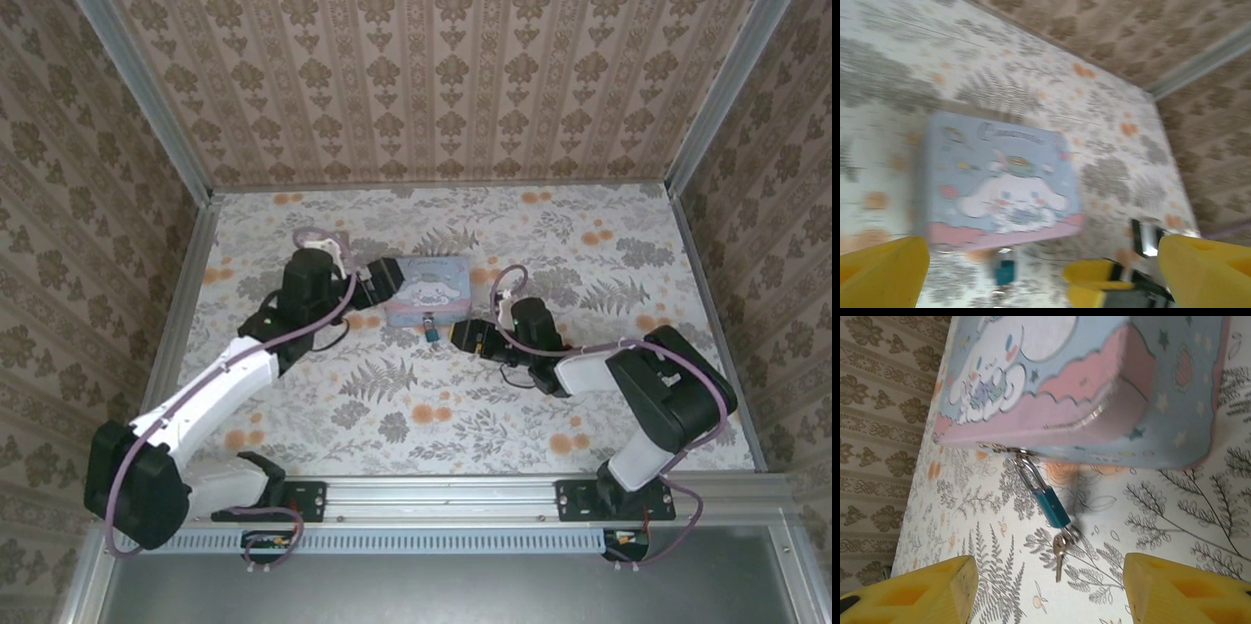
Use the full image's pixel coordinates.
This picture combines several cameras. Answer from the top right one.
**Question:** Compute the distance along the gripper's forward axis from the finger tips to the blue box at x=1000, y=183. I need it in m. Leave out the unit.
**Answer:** 0.140

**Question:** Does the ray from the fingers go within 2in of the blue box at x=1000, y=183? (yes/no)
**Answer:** no

